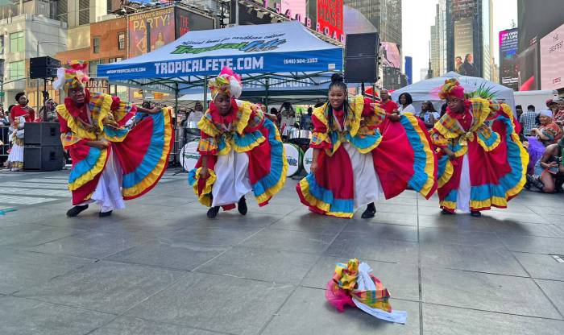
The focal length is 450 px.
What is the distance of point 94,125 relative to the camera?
5496 mm

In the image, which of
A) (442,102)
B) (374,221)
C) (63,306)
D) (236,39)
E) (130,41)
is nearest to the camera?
(63,306)

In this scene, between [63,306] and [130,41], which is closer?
[63,306]

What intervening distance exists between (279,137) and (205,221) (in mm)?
1585

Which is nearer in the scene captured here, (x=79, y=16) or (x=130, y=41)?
(x=130, y=41)

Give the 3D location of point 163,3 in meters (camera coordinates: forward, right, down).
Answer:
(33.41, -8.86, -12.22)

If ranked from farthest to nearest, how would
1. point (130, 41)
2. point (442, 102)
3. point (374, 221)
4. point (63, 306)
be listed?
point (130, 41), point (442, 102), point (374, 221), point (63, 306)

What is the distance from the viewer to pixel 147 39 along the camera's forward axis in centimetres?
3350

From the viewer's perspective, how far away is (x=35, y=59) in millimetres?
12953

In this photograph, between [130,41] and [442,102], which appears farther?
[130,41]

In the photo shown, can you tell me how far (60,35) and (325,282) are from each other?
162ft

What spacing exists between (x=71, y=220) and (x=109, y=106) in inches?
56.8

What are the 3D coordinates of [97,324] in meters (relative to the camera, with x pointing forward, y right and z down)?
(2.35, -0.97, 0.83)

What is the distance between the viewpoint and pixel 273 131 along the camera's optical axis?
6016 mm

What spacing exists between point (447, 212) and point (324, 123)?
205cm

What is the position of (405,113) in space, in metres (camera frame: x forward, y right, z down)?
(5.87, 1.62, -0.70)

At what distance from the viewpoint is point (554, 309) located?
102 inches

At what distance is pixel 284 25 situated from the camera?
1164 cm

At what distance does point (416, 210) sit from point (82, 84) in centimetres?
463

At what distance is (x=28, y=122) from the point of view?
1199 centimetres

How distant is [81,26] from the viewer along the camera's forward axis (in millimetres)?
43281

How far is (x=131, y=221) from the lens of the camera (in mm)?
5250

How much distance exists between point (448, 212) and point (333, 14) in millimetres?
58224
